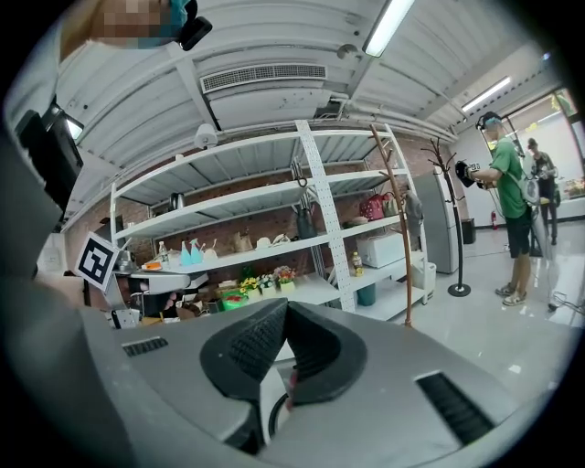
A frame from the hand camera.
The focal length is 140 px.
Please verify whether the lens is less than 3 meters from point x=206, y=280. Yes.
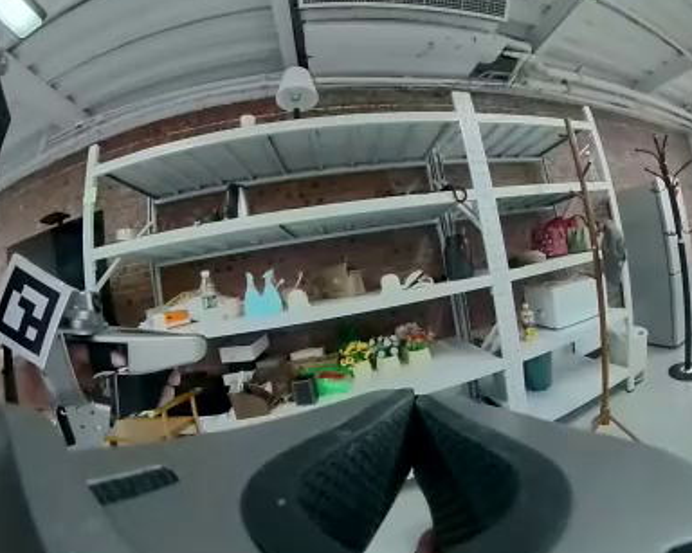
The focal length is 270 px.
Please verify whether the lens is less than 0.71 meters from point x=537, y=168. No.
